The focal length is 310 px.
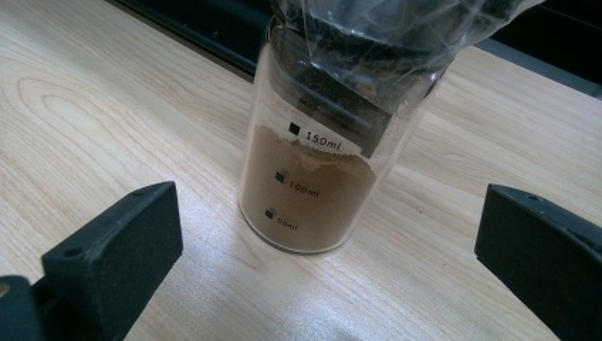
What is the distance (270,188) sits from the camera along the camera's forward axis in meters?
0.094

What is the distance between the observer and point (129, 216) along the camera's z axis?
0.061 m

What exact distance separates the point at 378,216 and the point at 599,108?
0.996 feet

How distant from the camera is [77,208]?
0.343 ft

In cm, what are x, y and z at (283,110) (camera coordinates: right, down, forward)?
(-0.4, -1.5, 7.7)

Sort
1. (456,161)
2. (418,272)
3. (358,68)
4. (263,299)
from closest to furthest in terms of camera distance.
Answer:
1. (358,68)
2. (263,299)
3. (418,272)
4. (456,161)

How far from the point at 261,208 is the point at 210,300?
0.105 ft

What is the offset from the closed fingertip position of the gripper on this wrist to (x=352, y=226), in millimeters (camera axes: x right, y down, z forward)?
(11, 14, 3)

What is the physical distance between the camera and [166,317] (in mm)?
88

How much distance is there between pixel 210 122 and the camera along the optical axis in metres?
0.152

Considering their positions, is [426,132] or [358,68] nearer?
[358,68]

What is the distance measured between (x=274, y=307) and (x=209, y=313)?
20 mm

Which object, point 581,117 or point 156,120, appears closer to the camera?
point 156,120

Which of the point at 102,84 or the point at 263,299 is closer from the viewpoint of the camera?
the point at 263,299

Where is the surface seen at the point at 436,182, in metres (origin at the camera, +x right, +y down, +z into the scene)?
(0.071, 0.006, 0.160)

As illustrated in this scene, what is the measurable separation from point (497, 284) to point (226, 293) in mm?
106

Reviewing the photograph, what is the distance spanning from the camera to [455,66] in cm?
28.0

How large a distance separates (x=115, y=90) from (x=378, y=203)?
0.456ft

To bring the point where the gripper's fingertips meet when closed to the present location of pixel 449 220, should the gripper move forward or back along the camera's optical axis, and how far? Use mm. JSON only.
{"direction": "forward", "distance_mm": 30}

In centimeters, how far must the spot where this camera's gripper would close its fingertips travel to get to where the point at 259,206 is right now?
2.5

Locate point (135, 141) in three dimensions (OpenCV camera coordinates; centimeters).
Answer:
(-7.1, -1.2, 13.2)

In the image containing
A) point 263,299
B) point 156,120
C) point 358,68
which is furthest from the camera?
point 156,120

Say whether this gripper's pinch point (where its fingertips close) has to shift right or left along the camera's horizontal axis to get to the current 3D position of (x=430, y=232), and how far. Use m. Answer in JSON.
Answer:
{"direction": "right", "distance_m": 0.048}

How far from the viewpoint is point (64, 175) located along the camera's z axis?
11.2cm

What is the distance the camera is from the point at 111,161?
0.122 metres

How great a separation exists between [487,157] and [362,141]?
15.0 cm

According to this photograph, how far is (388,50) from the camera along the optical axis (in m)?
0.060
